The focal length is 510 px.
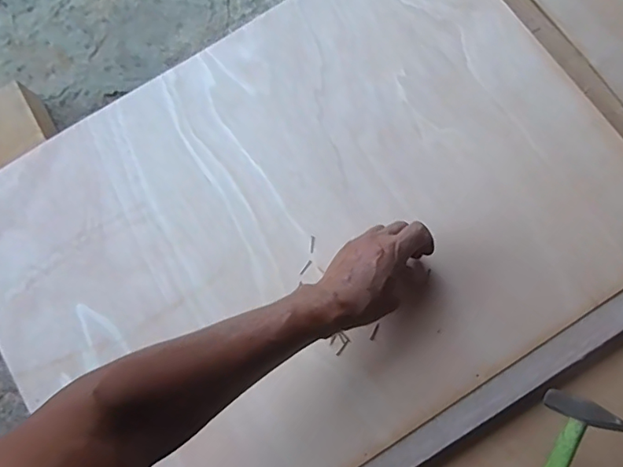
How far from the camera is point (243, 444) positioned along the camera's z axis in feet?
1.737

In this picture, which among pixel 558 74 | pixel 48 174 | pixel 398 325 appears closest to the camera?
pixel 398 325

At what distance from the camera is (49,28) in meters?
0.881

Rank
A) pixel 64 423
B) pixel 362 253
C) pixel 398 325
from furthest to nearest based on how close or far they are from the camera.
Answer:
pixel 398 325, pixel 362 253, pixel 64 423

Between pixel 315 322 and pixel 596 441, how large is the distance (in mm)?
350

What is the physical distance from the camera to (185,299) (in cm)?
59.5

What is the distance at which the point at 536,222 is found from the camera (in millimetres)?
565

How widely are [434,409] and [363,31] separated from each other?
1.539 ft

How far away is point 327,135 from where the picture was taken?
64.0cm

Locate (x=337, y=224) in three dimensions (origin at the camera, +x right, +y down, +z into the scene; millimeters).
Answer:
(33, -7, 599)

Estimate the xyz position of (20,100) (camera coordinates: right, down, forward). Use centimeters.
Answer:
(-39.2, -17.5, 75.5)

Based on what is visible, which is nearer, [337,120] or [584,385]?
[584,385]

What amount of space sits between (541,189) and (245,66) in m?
0.397

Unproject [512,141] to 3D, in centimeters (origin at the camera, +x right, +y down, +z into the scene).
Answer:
(23.9, -10.6, 60.0)

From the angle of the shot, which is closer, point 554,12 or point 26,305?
point 26,305

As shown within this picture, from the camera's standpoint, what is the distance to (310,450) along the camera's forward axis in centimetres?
52.1

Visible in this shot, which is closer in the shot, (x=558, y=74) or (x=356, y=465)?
(x=356, y=465)

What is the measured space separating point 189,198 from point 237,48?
21.2 cm

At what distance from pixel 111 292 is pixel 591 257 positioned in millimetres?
550

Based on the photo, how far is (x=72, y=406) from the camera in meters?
0.333

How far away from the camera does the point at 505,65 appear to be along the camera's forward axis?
0.625 metres

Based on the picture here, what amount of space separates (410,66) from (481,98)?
0.096 m

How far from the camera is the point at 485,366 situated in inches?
20.50
